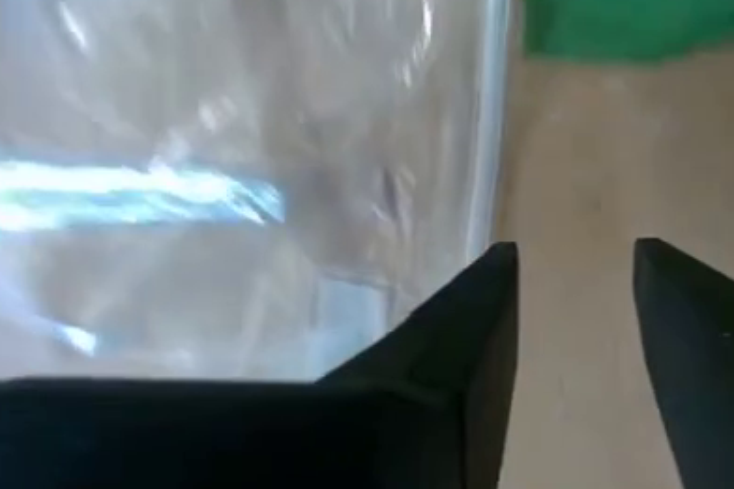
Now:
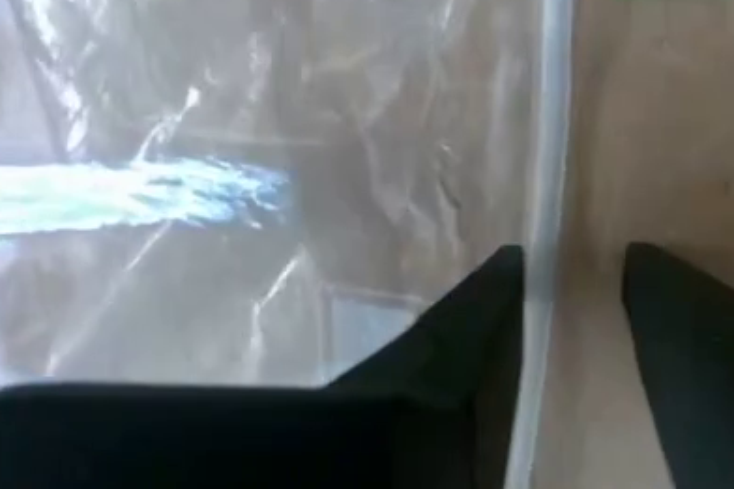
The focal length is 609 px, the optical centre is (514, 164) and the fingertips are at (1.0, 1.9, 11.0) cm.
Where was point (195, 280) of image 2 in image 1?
[206, 263]
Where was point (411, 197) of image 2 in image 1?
[377, 204]
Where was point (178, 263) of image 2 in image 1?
[192, 250]
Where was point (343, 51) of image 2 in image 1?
[325, 93]
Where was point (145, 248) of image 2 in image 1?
[165, 237]
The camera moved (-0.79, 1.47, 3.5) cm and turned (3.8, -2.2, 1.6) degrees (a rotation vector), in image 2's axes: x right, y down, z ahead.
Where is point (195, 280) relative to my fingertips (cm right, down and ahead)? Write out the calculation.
Same point in image 1: (206, 263)
Lens distortion: small
Without the rotation = (206, 263) rotated by (-3.8, 2.2, -1.6) degrees = (234, 311)
Shift in x = 234 - 195 = 39 px
Pixels from centre = 234 - 514 = -280 px
Depth = (focal length * move right - pixels from centre * move ahead) / shift = (609 * (-0.79) - (-280) * 3.5) / 39 = (-481.11 - (-980)) / 39 = 498.89 / 39 = 12.8 cm
Right of the camera = (x - centre x) * depth / focal length = (195 - 514) * 12.8 / 609 = -6.7 cm
Down from the camera = (y - centre y) * depth / focal length = (280 - 164) * 12.8 / 609 = 2.4 cm
Offset = (right, down, depth) - fingertips = (-6.7, 2.4, 12.8) - (1.0, 1.9, 11.0) = (-7.7, 0.5, 1.8) cm
Between the fingers? no
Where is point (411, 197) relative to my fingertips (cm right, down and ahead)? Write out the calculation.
Same point in image 1: (377, 204)
Lens distortion: small
Without the rotation = (377, 204) rotated by (-3.8, 2.2, -1.6) degrees = (402, 248)
Shift in y = 248 - 197 = 51 px
Pixels from centre = 248 - 164 = 84 px
Depth = (focal length * move down - pixels from centre * move ahead) / shift = (609 * 1.47 - 84 * 3.5) / 51 = (895.23 - 294) / 51 = 601.23 / 51 = 11.8 cm
Right of the camera = (x - centre x) * depth / focal length = (411 - 514) * 11.8 / 609 = -2.0 cm
Down from the camera = (y - centre y) * depth / focal length = (197 - 164) * 11.8 / 609 = 0.6 cm
Offset = (right, down, depth) - fingertips = (-2.0, 0.6, 11.8) - (1.0, 1.9, 11.0) = (-3.0, -1.3, 0.8) cm
Between the fingers? maybe
